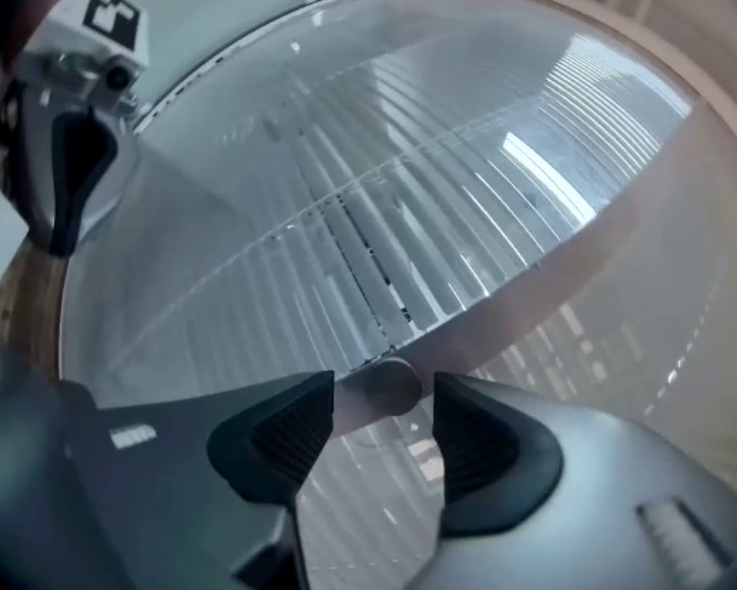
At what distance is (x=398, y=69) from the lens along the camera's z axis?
233 millimetres

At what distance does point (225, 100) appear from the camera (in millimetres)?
340

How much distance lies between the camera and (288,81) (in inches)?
11.93

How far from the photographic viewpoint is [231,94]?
0.341m

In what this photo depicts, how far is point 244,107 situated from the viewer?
0.307 m

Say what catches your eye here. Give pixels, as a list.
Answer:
- small round knob (388, 386)

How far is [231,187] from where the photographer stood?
25.1 cm
